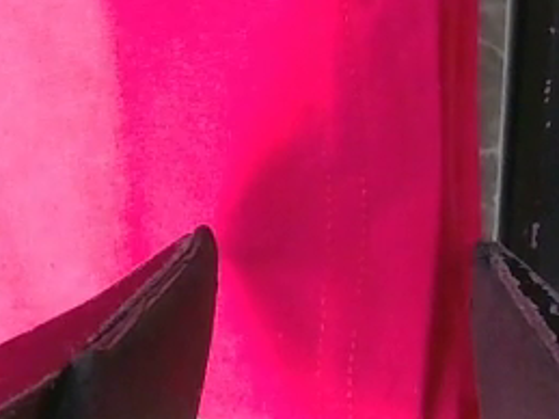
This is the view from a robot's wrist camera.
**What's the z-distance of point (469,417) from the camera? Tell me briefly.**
Looks like 15.9 centimetres.

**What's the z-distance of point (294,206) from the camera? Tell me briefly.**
Looks like 15.6 centimetres.

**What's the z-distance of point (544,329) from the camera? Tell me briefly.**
Looks like 9.9 centimetres.

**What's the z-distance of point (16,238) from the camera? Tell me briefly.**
Looks like 19.1 centimetres.

